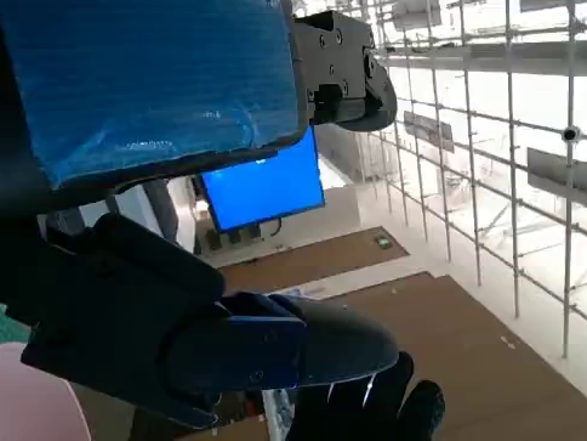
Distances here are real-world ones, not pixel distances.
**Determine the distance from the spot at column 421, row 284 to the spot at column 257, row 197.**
2.466 metres or so.

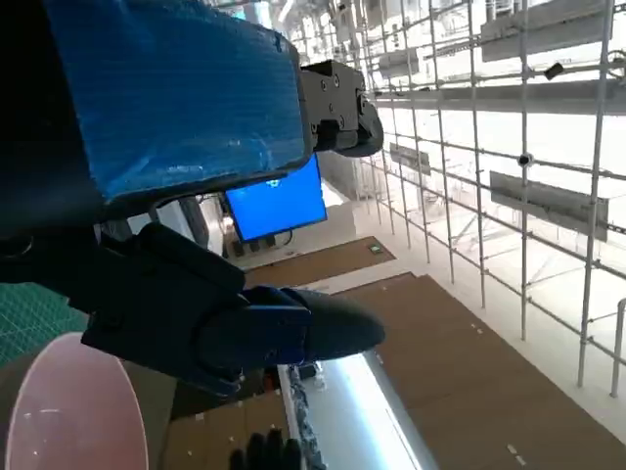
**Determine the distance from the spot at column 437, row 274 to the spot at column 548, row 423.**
1.832 metres or so.

